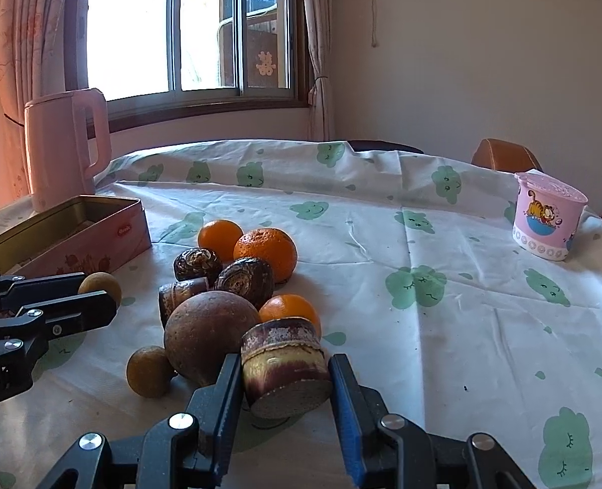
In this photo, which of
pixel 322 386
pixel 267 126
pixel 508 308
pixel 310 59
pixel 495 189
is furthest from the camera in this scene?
pixel 310 59

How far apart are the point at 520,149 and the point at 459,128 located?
40.13 inches

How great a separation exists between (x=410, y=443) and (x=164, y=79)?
5.693 ft

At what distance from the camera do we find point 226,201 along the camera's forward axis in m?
0.39

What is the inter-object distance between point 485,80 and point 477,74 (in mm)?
74

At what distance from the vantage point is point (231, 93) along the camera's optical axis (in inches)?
68.00

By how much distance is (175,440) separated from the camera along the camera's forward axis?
0.195 feet

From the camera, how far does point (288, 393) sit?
0.09 metres

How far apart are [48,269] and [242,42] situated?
1.96 metres

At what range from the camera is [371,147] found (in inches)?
79.49

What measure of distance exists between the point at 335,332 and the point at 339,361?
0.08 metres

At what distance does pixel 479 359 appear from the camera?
0.504 ft

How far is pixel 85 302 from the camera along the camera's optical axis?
120 millimetres

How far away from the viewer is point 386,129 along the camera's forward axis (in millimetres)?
2335

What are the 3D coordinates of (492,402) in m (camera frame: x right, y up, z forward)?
(0.105, -0.080, 0.125)

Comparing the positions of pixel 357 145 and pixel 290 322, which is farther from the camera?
pixel 357 145

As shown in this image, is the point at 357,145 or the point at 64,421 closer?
the point at 64,421

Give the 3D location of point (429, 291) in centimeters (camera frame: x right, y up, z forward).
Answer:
(9.6, -3.3, 21.4)

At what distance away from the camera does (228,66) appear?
1.68 metres

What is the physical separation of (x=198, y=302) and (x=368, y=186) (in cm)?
32.7

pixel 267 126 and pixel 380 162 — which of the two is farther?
pixel 267 126

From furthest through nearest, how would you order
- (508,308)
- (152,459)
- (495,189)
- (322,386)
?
(495,189) > (508,308) > (322,386) > (152,459)

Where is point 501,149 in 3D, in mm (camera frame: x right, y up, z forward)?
(914, 462, 1144)
